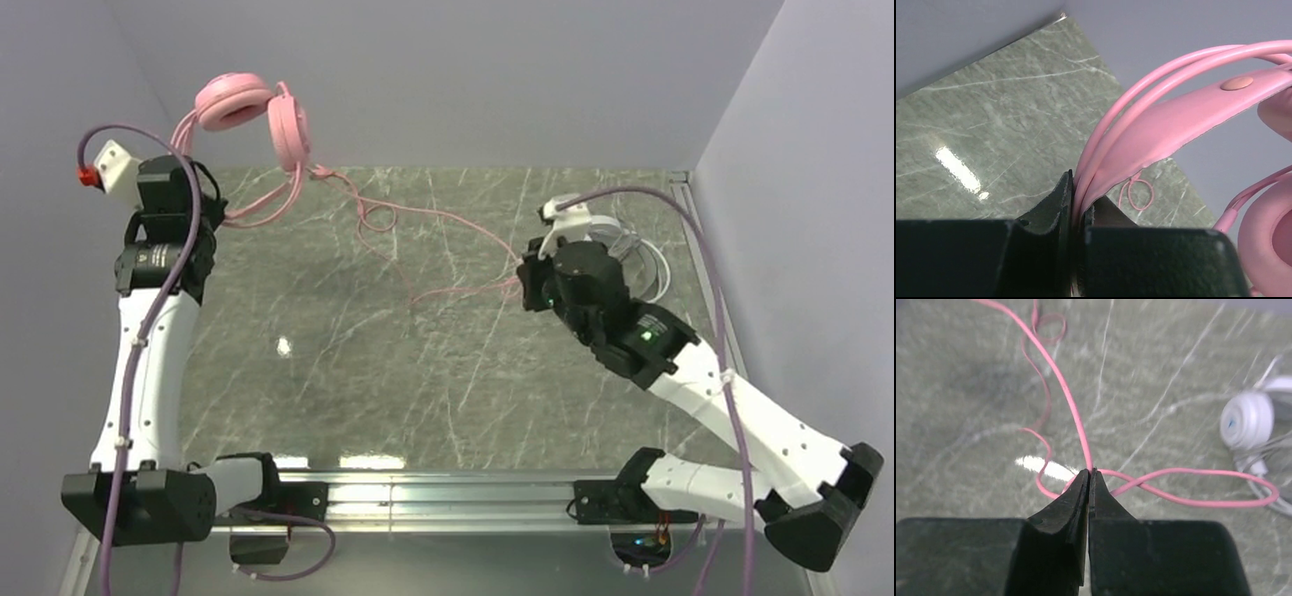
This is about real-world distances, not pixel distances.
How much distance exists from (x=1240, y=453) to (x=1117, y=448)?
0.197 m

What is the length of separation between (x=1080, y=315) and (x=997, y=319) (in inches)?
7.94

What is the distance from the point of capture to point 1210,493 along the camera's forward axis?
15.77 inches

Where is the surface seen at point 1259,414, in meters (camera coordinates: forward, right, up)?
(0.334, 0.223, 0.044)

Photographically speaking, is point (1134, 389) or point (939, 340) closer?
point (1134, 389)

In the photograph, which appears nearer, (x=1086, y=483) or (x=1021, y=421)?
(x=1086, y=483)

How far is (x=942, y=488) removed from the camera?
453mm

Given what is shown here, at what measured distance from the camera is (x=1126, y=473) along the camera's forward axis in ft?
1.398

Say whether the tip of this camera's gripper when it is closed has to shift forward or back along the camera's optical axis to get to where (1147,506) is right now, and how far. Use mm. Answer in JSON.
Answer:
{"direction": "forward", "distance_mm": 256}

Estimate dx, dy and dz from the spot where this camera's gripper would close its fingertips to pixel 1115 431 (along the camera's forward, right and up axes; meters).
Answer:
(0.303, 0.036, 0.045)

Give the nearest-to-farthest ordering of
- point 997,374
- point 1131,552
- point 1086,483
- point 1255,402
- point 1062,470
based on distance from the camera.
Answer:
1. point 1131,552
2. point 1086,483
3. point 1255,402
4. point 1062,470
5. point 997,374

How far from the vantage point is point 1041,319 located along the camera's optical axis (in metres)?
0.557

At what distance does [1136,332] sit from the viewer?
517 millimetres

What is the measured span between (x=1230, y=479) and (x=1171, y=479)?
96 millimetres

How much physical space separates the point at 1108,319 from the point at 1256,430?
382mm

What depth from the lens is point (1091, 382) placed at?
491mm

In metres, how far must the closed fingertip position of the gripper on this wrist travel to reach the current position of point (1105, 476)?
0.282

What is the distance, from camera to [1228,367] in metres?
0.469

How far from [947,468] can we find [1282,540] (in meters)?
0.589

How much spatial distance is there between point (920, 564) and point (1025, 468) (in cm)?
43.3

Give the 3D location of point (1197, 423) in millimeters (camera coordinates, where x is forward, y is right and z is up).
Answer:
(441, 180, 42)

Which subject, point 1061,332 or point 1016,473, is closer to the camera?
point 1016,473

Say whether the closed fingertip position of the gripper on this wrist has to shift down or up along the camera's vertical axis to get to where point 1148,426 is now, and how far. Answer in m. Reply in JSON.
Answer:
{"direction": "up", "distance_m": 0.054}

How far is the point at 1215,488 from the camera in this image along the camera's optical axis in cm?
40.2

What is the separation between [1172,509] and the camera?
1.310 feet

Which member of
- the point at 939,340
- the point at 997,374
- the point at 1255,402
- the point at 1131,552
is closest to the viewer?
the point at 1131,552

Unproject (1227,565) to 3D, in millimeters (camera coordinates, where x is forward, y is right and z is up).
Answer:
(30, 16, -15)
